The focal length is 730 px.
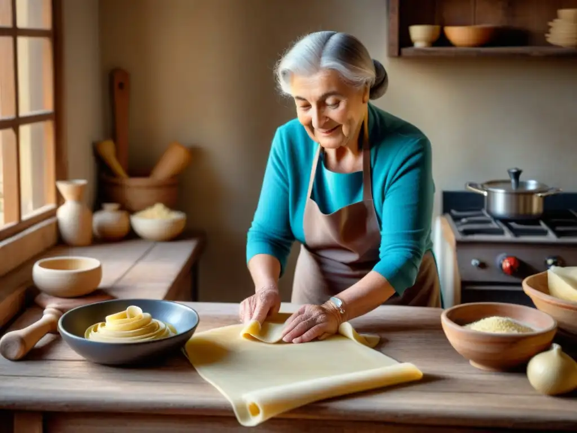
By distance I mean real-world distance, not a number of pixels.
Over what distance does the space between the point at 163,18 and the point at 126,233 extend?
0.95m

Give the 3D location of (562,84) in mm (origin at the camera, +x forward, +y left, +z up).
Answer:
(3061, -1143, 549)

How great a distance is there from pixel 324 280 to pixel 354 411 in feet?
3.15

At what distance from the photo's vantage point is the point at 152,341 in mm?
1380

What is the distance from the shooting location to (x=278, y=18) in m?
3.07

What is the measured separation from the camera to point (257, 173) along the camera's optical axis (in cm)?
319

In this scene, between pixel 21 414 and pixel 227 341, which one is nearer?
pixel 21 414

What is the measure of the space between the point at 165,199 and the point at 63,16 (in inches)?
31.6

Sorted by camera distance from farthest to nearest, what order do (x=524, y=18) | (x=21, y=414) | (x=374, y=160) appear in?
(x=524, y=18)
(x=374, y=160)
(x=21, y=414)

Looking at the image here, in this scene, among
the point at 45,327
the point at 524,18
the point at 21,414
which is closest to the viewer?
the point at 21,414

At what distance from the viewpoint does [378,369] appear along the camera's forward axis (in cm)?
138

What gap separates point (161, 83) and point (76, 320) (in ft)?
5.87

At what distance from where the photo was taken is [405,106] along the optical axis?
10.2 feet

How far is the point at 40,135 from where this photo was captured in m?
2.67

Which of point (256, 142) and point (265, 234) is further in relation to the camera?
point (256, 142)

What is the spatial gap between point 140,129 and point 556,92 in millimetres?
1771

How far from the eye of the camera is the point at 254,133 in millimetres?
3156

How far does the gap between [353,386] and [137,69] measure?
85.9 inches

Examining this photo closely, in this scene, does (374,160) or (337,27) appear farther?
(337,27)

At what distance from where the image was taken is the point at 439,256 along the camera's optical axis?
309 cm

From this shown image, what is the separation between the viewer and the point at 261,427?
1.31 meters

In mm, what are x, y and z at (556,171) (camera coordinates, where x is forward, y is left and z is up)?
(3109, -1135, 192)

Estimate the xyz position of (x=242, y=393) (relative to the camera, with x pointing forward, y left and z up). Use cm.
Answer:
(130, 8, -31)
